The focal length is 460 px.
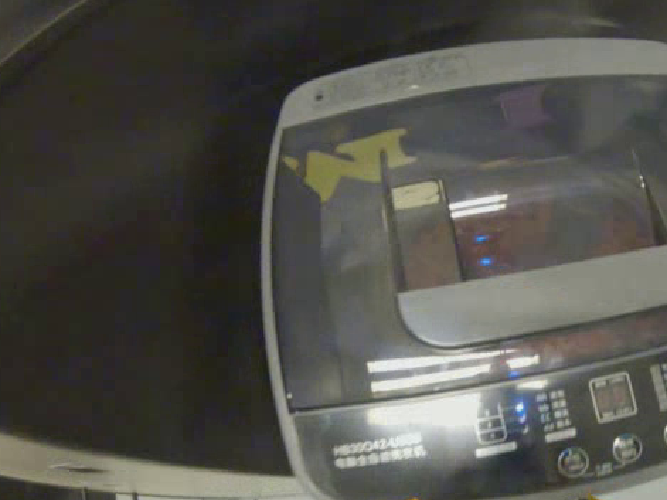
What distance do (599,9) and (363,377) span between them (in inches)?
28.05

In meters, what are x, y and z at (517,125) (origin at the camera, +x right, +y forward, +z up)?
(0.115, 0.281, 0.101)

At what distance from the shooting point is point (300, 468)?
0.22 m

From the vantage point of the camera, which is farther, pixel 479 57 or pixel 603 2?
pixel 603 2

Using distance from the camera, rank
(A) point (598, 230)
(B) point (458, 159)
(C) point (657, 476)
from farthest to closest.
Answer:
(B) point (458, 159), (A) point (598, 230), (C) point (657, 476)

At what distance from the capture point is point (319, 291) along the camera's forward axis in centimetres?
26.3

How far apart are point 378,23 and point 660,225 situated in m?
0.59

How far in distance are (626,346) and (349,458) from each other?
160 millimetres

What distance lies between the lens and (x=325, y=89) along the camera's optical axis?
35.0 cm

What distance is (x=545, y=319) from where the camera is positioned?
20.3 cm

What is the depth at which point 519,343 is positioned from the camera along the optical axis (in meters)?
0.21

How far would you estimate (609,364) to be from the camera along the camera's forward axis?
7.33 inches

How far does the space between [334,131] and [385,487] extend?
0.26 m

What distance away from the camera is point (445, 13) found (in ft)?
2.05

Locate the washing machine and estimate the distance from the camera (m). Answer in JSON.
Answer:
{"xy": [557, 281], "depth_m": 0.208}

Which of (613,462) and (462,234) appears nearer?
(613,462)

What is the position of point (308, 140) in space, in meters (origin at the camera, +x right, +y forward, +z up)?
(-0.024, 0.327, 0.090)

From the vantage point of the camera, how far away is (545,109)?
279 mm
